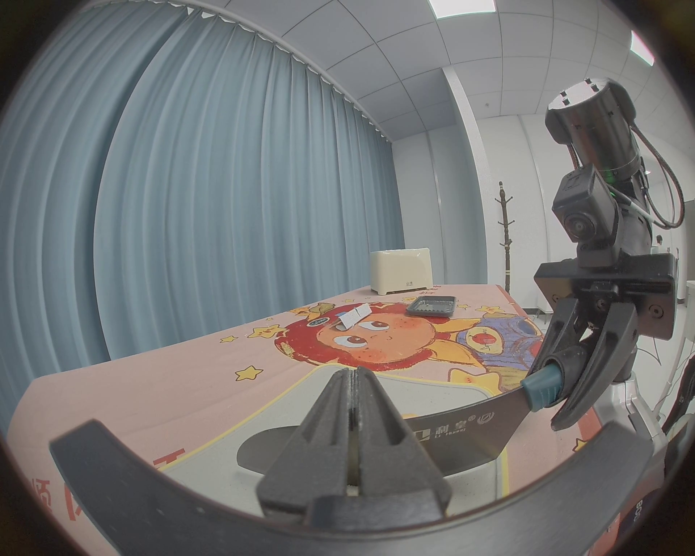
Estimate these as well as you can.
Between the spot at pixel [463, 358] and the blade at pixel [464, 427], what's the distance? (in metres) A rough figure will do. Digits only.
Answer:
0.2
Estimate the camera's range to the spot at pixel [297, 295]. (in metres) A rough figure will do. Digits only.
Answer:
1.2
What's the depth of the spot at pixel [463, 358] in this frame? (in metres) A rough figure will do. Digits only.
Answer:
0.2
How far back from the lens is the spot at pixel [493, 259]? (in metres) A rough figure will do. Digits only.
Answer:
1.4
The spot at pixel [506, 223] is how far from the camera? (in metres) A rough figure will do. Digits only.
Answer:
1.9
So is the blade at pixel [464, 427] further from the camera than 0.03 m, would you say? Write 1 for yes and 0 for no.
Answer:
1
